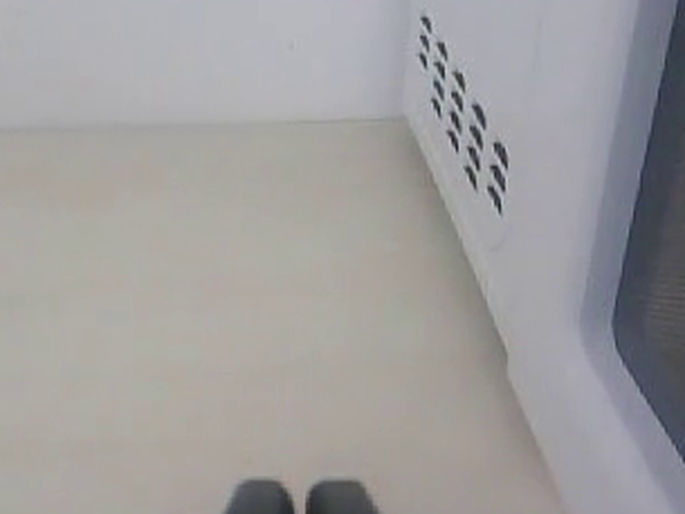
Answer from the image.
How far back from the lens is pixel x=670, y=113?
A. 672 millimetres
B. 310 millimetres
B. 310 millimetres
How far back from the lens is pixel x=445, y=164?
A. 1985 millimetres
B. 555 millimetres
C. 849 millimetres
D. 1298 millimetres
B. 555 millimetres
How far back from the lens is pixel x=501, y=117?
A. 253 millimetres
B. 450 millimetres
B. 450 millimetres
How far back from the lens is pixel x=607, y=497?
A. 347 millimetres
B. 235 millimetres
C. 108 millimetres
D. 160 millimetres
A. 347 millimetres
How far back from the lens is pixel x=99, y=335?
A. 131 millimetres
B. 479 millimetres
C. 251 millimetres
B. 479 millimetres
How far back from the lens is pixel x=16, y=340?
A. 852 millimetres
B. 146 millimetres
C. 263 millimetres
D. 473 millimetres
D. 473 millimetres
